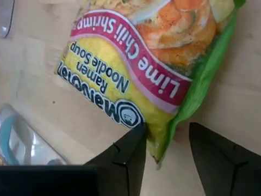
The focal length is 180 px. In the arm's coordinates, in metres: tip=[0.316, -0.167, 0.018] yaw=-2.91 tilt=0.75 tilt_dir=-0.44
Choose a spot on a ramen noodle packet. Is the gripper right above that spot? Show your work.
Ramen noodle packet: pixel (139, 60)
Spot straight below the gripper: (167, 128)
Offset right in the picture ≈ -0.004 m
Offset up in the picture ≈ 0.038 m
Picture right, in the arm's axes = (cos(yaw), sin(yaw)) = (cos(-2.91), sin(-2.91)) = (-0.973, -0.230)
Picture up, in the arm's axes = (-sin(yaw), cos(yaw)) = (0.230, -0.973)
Move = offset right * picture right + offset up * picture up = -0.004 * (-0.973, -0.230) + 0.038 * (0.230, -0.973) = (0.013, -0.036) m
Target = tip + move = (0.316, -0.167) + (0.013, -0.036) = (0.329, -0.203) m
Length of the move = sqrt(0.013^2 + (-0.036)^2) = 0.038 m
Lined up (within 0.02 m)? 0.038 >= 0.02, so no
